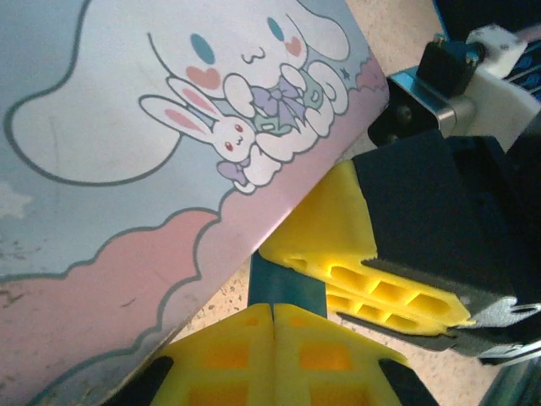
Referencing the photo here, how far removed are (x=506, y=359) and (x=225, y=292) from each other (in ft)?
0.380

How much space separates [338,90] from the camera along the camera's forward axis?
4.58 inches

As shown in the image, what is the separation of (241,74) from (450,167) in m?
0.069

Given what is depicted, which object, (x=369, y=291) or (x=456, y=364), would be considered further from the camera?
(x=456, y=364)

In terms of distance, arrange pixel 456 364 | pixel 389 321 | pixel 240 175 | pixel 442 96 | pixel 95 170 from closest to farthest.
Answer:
pixel 95 170 < pixel 240 175 < pixel 389 321 < pixel 442 96 < pixel 456 364

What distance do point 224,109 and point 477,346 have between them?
0.345 feet

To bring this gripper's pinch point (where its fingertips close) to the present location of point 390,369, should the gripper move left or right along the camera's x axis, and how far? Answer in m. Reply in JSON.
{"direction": "right", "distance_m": 0.021}

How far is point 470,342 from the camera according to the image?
0.334 feet

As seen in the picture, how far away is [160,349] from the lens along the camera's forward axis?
63mm

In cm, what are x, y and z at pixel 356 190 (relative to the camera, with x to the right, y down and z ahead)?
(2.5, -0.3, 9.7)

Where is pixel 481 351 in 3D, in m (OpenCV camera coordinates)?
(0.068, 0.048, 0.104)

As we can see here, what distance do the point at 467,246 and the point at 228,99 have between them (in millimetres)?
73

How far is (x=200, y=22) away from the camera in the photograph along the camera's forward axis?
8.5 cm

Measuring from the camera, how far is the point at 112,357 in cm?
5.6

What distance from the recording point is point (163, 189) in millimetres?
68

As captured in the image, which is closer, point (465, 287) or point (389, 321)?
point (465, 287)

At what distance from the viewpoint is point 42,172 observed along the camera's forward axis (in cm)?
5.6

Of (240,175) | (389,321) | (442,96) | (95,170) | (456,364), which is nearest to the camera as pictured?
(95,170)

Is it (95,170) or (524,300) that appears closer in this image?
(95,170)

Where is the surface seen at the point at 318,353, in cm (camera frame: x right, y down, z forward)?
(1.0, 3.3, 7.1)

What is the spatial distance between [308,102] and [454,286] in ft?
0.219

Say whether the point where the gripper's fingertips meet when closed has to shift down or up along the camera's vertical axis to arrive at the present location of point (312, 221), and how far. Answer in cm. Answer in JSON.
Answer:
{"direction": "up", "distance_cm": 2.9}

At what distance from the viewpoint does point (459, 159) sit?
0.114 metres

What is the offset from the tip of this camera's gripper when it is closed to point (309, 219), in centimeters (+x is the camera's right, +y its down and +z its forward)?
(1.1, -2.9, 0.6)

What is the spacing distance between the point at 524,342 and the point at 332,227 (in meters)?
0.066

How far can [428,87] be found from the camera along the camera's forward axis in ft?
0.486

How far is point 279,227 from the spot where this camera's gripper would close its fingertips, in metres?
0.029
